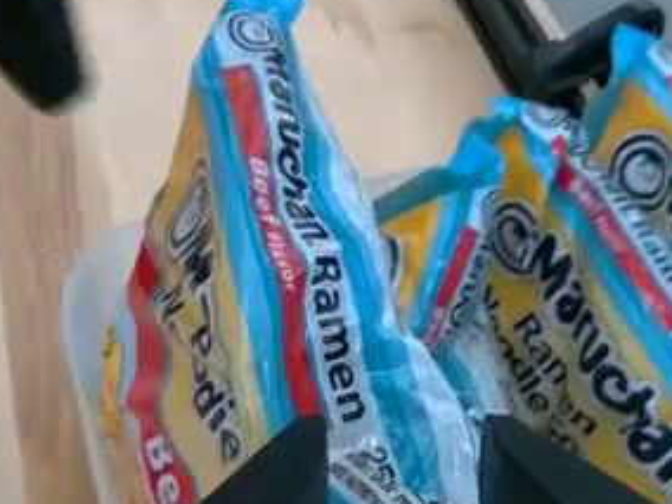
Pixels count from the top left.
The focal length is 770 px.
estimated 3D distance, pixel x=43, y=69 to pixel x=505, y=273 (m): 0.136
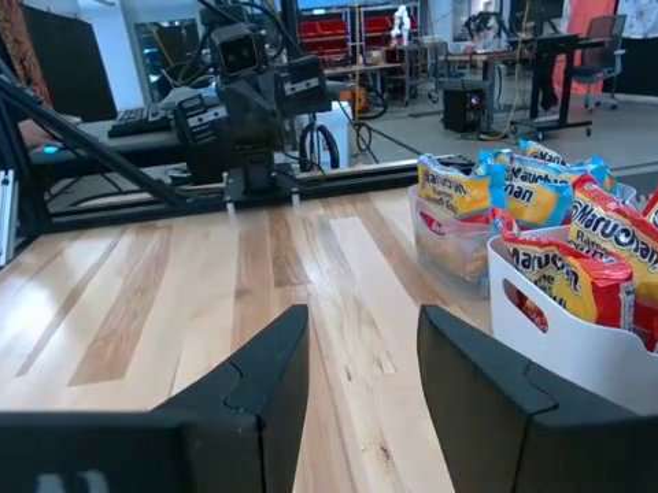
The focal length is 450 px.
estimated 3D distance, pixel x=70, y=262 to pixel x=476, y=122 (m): 4.006
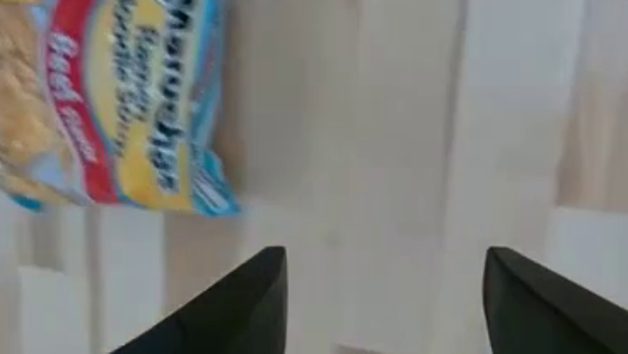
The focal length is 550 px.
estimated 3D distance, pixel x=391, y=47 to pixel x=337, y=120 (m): 0.039
